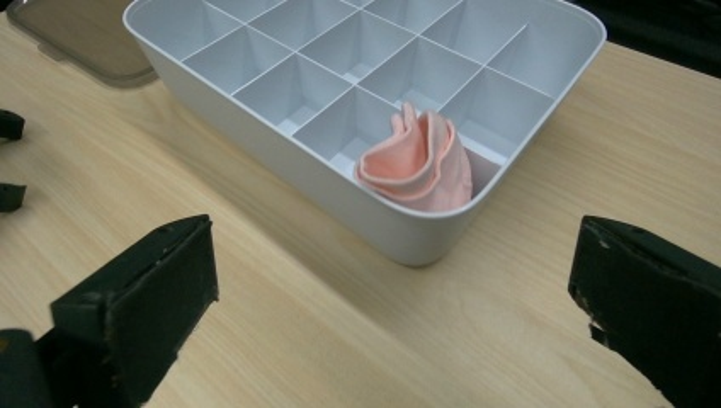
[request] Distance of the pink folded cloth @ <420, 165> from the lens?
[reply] 0.191 m
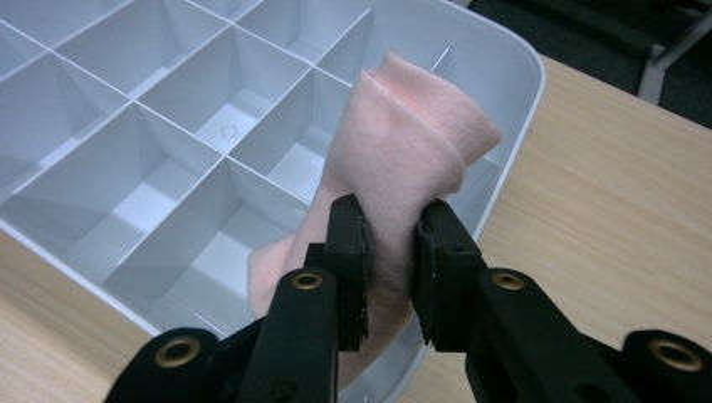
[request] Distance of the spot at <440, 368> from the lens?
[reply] 0.206 m
